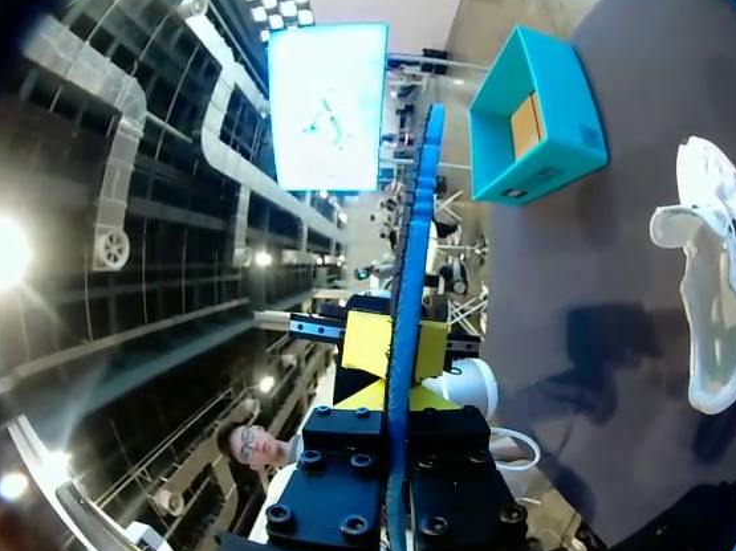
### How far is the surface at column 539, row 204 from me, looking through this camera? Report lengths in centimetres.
approx. 56.7 cm

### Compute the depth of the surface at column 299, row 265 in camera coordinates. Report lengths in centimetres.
approx. 746.5 cm

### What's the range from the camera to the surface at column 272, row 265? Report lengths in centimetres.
approx. 659.6 cm

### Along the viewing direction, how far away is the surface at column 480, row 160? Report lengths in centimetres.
approx. 67.7 cm

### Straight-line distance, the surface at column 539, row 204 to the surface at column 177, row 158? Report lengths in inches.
approx. 211.9 in

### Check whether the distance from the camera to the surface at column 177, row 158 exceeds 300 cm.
yes

